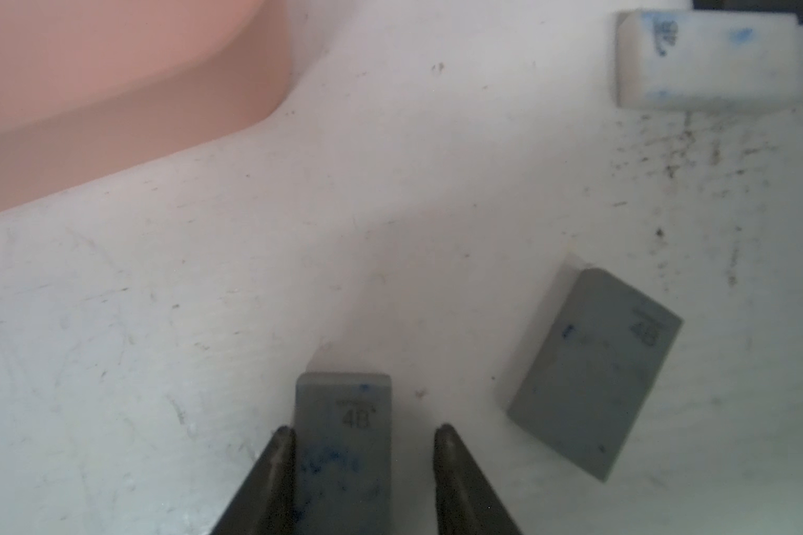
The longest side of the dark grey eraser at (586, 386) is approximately 0.044 m.
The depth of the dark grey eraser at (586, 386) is 0.091 m.
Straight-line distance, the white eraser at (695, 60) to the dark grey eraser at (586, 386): 0.090 m.
